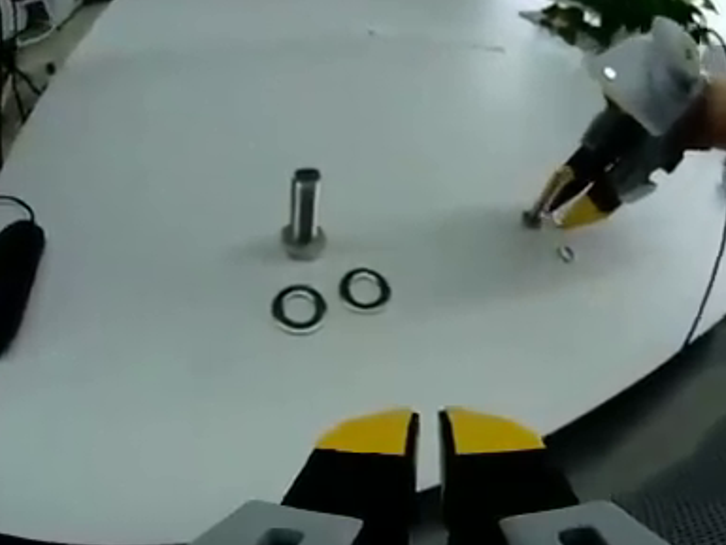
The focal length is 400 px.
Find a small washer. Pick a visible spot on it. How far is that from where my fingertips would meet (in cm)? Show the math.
Where the fingertips would meet: pixel (411, 388), depth ≈ 12.4 cm
Small washer: pixel (370, 274), depth ≈ 28.9 cm
Ahead = object depth − fingertip depth = 28.9 − 12.4 = 16.5 cm
Right of the fingertips ≈ -3.3 cm
Down from the fingertips ≈ -2.1 cm
Total distance = √(ahead² + right² + down²) = √(16.5² + (-3.3)² + (-2.1)²) = 17.0 cm
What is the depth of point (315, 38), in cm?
53.1
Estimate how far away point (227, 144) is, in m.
0.340
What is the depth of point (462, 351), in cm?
26.8
